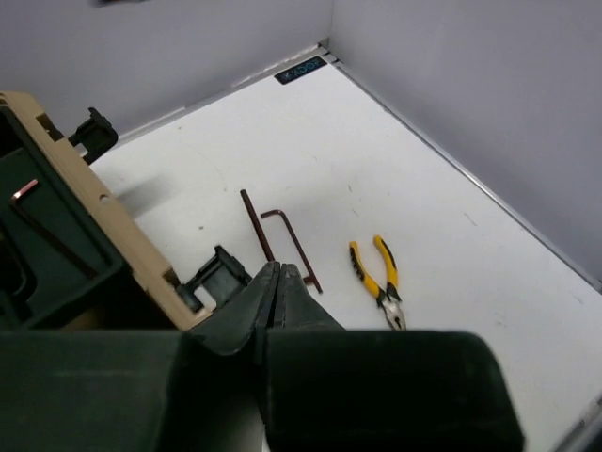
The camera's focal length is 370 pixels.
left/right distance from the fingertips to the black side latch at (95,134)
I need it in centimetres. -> 23.8 cm left, approximately.
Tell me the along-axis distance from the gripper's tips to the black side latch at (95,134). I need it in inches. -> Estimated 11.3 in.
